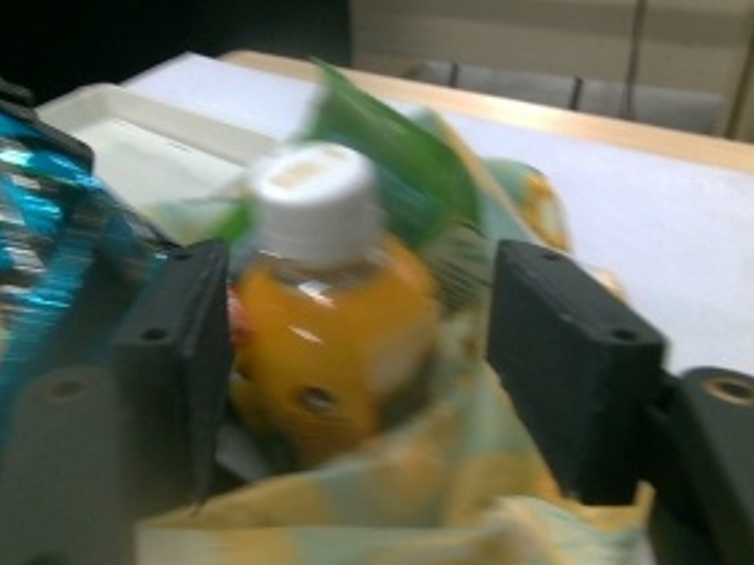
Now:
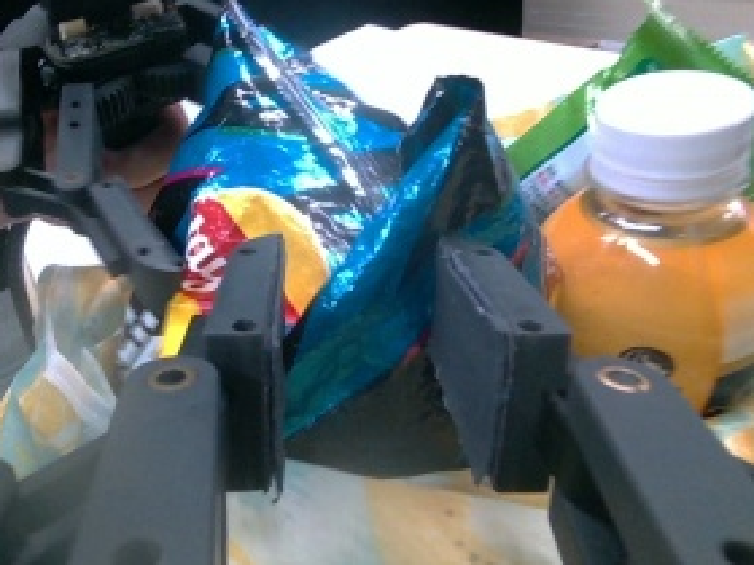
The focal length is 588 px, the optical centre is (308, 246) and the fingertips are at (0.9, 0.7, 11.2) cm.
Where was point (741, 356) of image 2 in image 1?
[381, 384]
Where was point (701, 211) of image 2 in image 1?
[346, 267]
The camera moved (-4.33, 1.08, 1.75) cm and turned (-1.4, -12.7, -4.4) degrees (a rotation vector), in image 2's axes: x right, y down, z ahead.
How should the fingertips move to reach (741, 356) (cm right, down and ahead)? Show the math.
In image 1: (381, 384)
Lens distortion: small
Corrected for the turn = (381, 384) rotated by (1.4, 12.7, 4.4) degrees = (507, 386)
Disparity in x = 507 - 741 = -234 px
Pixels from centre = 507 - 308 = 199 px
Depth = (focal length * move right - pixels from centre * move ahead) / disparity = (588 * (-4.33) - 199 * 1.75) / (-234) = (-2546.04 - 348.25) / (-234) = -2894.29 / (-234) = 12.4 cm
Right of the camera: about 9.3 cm
Down from the camera: about 2.4 cm
From the fingertips = (right, down, depth) - fingertips = (9.3, 2.4, 12.4) - (0.9, 0.7, 11.2) = (8.4, 1.7, 1.2) cm
Between the fingers? no
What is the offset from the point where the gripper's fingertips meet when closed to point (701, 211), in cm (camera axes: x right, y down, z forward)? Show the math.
In image 1: (346, 267)
Lens distortion: small
Corrected for the turn = (346, 267) rotated by (1.4, 12.7, 4.4) degrees = (480, 261)
Disparity in x = 480 - 701 = -221 px
Pixels from centre = 480 - 308 = 172 px
Depth = (focal length * move right - pixels from centre * move ahead) / disparity = (588 * (-4.33) - 172 * 1.75) / (-221) = (-2546.04 - 301) / (-221) = -2847.04 / (-221) = 12.9 cm
Right of the camera = (x - centre x) * depth / focal length = (701 - 308) * 12.9 / 588 = 8.6 cm
Down from the camera = (y - centre y) * depth / focal length = (211 - 246) * 12.9 / 588 = -0.8 cm
From the fingertips = (right, down, depth) - fingertips = (8.6, -0.8, 12.9) - (0.9, 0.7, 11.2) = (7.7, -1.5, 1.7) cm
Between the fingers? no
